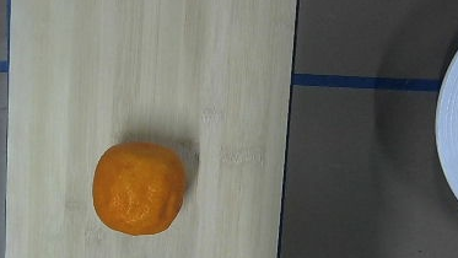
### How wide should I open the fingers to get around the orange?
7.5 centimeters.

